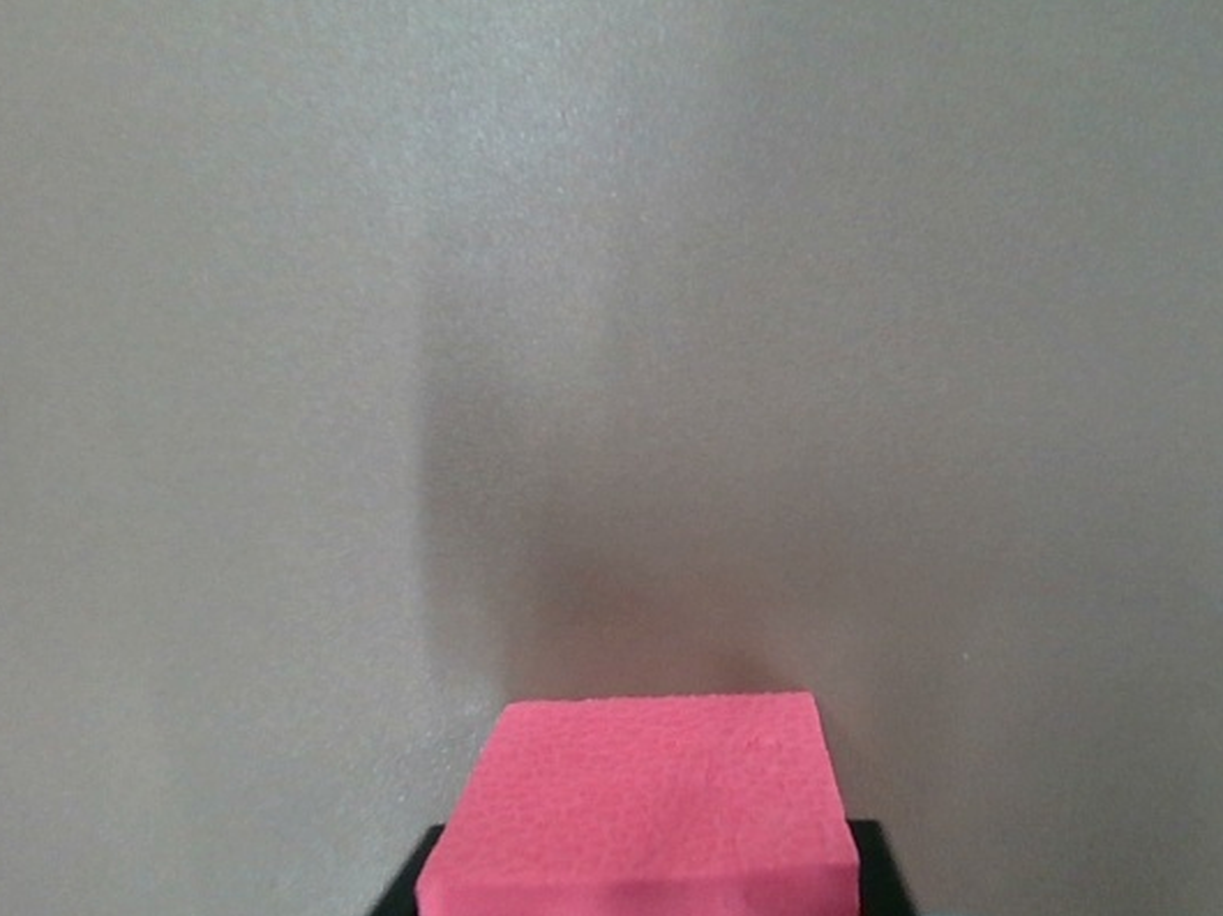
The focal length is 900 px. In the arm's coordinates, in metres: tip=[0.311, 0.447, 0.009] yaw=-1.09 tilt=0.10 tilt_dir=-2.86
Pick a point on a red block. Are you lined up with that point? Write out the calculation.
Red block: at (640, 884)
Spot straight below the gripper: (655, 856)
Gap right in the image ≈ 0.002 m
Gap up in the image ≈ 0.026 m, ignoring height (the point only appears below the landing spot because of the viewpoint)
Image right, in the arm's axes = (cos(yaw), sin(yaw)) = (cos(-1.09), sin(-1.09)) = (0.462, -0.887)
Image up, in the arm's axes = (-sin(yaw), cos(yaw)) = (0.887, 0.462)
Move = gap right · image right + gap up · image up = 0.002 · (0.462, -0.887) + 0.026 · (0.887, 0.462) = (0.024, 0.010) m
Goal = tip + move = (0.311, 0.447) + (0.024, 0.010) = (0.335, 0.457) m
Length of the move = √(0.024² + 0.010²) = 0.026 m
Lined up (within 0.02 m)? 0.026 ≥ 0.02, so no
